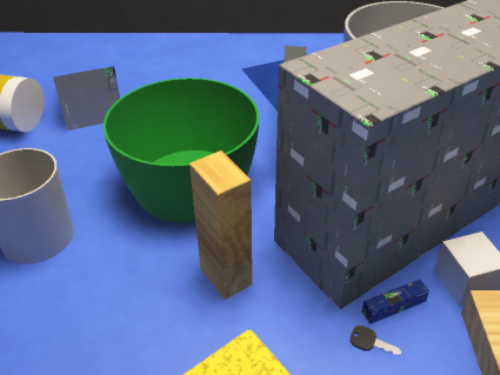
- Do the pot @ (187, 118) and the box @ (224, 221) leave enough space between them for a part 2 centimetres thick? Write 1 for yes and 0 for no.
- 1
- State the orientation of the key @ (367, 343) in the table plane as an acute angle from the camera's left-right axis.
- Around 28 degrees
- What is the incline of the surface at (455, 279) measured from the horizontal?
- Around 90 degrees
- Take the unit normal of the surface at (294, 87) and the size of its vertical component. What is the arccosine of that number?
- Around 90 degrees
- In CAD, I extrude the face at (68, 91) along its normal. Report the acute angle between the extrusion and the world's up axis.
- Around 90 degrees
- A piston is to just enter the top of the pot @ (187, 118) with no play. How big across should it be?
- Around 14 centimetres
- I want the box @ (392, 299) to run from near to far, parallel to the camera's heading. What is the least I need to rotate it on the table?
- Around 69 degrees
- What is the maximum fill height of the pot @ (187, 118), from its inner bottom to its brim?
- Around 9 centimetres
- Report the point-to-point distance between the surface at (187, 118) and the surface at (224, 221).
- Around 23 centimetres
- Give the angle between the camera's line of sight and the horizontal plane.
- Around 42 degrees
